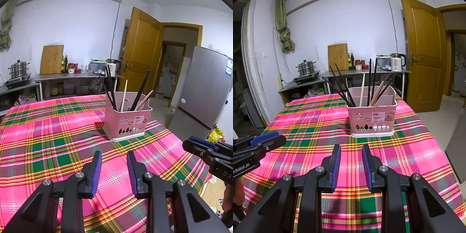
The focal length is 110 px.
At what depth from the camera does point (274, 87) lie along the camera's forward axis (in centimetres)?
123.6

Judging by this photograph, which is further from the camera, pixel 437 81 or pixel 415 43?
pixel 437 81

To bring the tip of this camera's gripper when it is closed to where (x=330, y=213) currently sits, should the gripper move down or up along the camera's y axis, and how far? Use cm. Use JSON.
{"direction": "down", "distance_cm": 16.3}

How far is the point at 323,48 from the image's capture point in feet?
4.928

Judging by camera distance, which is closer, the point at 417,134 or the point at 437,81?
the point at 417,134

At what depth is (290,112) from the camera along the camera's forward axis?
595 millimetres

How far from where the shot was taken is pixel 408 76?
1.361m

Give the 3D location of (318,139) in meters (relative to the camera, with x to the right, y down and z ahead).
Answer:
(-0.110, 0.081, 0.375)

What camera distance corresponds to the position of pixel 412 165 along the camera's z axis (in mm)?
238

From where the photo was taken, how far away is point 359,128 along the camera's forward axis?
351 millimetres

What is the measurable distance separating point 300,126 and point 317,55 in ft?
5.096

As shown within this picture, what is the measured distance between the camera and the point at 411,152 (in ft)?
0.898

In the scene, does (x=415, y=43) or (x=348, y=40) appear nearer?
(x=415, y=43)

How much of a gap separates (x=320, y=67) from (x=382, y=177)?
6.179 feet

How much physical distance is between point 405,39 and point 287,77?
2.077 meters

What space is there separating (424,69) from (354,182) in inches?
68.62

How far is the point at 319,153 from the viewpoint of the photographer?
1.044 ft

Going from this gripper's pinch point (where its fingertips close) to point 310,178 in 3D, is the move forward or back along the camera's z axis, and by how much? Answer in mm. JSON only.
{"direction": "back", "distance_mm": 61}

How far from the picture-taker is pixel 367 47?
148.1cm

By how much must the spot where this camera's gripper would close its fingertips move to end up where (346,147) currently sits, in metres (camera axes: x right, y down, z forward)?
(-0.013, 0.053, 0.202)

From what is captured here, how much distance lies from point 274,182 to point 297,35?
79.71 inches

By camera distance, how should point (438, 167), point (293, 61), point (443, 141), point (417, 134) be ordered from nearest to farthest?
1. point (438, 167)
2. point (417, 134)
3. point (443, 141)
4. point (293, 61)

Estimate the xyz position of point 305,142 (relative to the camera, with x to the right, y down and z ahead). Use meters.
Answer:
(-0.159, 0.093, 0.368)

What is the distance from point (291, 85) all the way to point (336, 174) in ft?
5.324

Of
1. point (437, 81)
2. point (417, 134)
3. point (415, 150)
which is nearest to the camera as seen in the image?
point (415, 150)

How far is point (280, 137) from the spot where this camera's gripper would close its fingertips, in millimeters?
115

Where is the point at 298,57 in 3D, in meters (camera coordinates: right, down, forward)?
(-0.870, -1.017, 1.548)
